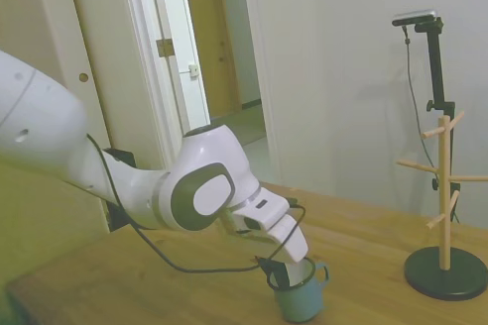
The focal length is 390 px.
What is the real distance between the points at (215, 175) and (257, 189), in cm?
10.1
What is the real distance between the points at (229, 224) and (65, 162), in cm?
27.5
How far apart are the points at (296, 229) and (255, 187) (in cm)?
9.5
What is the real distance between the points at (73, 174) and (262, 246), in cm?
31.4
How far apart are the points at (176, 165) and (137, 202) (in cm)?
8.7
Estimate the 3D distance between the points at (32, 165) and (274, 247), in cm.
36.8
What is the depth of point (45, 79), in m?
0.42
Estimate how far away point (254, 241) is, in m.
0.68
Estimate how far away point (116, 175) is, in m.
0.59
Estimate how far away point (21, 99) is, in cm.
40.1
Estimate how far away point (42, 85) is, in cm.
41.6
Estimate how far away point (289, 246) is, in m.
0.61
